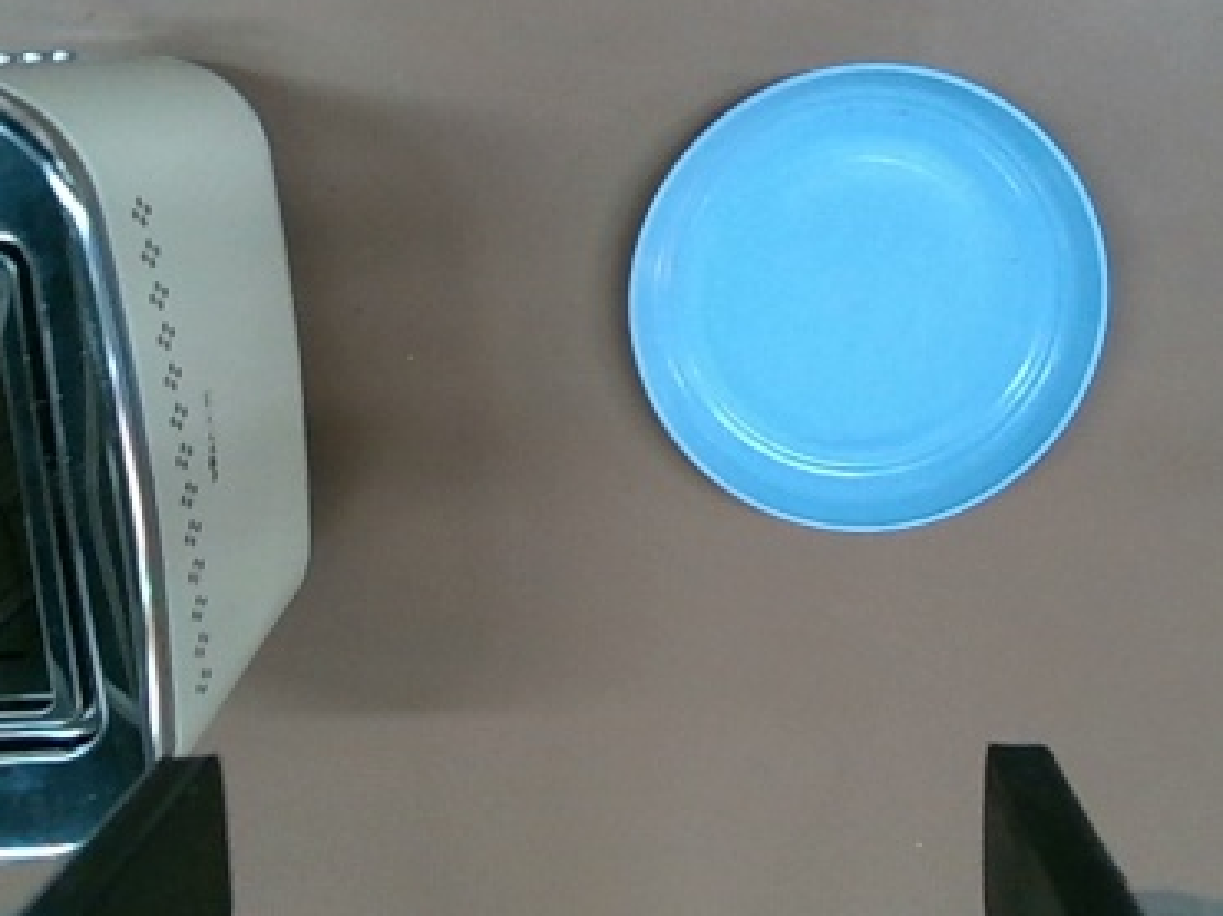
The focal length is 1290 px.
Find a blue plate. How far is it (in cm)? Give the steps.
Pixel: (870, 272)
Endpoints: (629, 297), (1105, 297)
Size in pixels = 1105 - 629 = 476 px
True size: about 19.8 cm
Distance from the camera = focal length * true size / size in pixels = 1290 * 19.8 / 476 = 53.7 cm
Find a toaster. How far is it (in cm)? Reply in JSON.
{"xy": [28, 249], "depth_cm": 35.6}
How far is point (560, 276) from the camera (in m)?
0.55
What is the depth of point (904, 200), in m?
0.54
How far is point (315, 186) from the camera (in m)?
0.53
